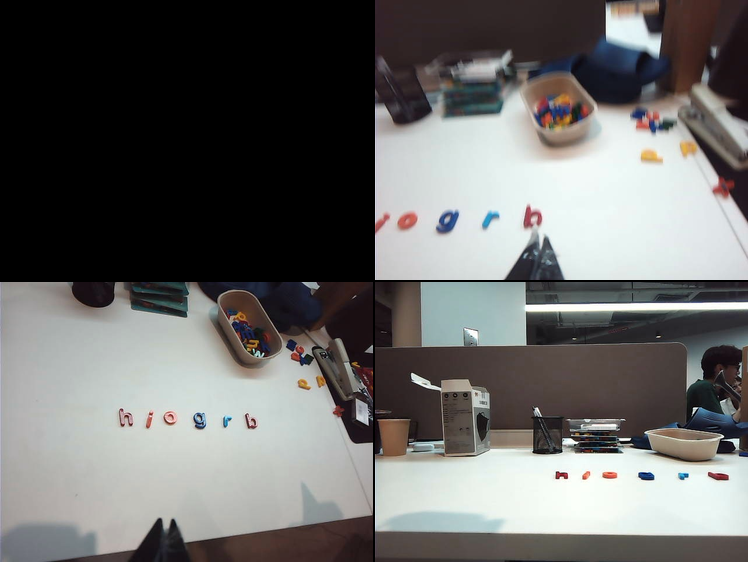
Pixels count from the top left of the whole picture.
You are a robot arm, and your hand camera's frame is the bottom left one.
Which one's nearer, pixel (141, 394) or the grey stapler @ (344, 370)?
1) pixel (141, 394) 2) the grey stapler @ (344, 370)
1)
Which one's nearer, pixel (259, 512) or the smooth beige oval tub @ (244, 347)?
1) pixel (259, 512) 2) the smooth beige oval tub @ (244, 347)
1)
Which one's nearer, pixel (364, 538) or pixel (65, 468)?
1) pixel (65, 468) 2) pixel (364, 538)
1)
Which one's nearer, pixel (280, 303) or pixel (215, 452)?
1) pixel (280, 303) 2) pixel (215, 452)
2)
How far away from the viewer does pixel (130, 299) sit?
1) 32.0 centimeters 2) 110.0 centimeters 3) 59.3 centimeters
3)
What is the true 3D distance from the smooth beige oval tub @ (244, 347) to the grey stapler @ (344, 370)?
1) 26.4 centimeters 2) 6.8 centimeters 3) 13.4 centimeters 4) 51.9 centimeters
1)
